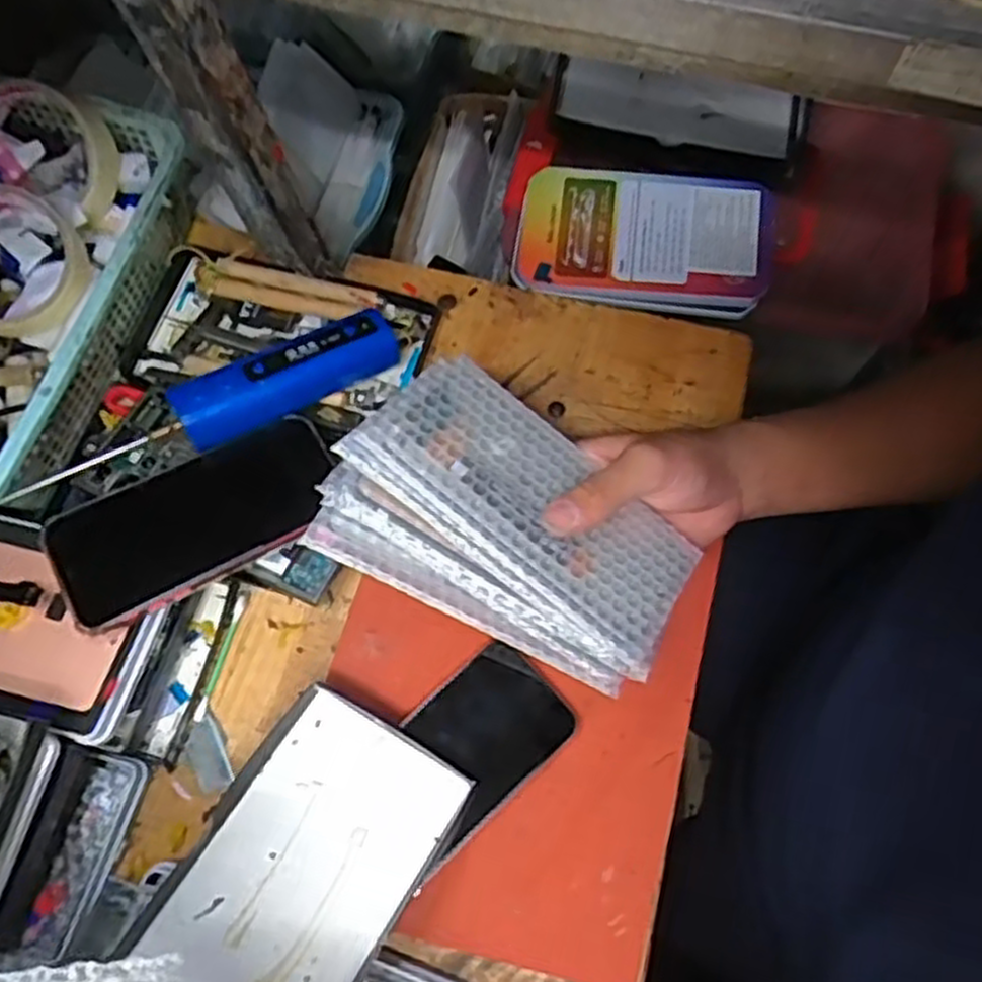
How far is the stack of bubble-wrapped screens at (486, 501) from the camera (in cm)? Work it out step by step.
Opposite edges: (342, 436), (644, 680)
Real size across the line of sight: about 20.1 cm
Size in pixels = sqrt((644 - 342)^2 + (680 - 436)^2) = 388 px
Focal length: about 790 px
Distance from the camera = focal length * real size / size in pixels = 790 * 20.1 / 388 = 40.9 cm
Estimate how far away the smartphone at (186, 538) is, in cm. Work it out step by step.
Opposite edges: (56, 582), (333, 461)
Real size across the line of sight: about 16.8 cm
Size in pixels = sqrt((333 - 56)^2 + (582 - 461)^2) = 302 px
Distance from the camera = focal length * real size / size in pixels = 790 * 16.8 / 302 = 43.9 cm
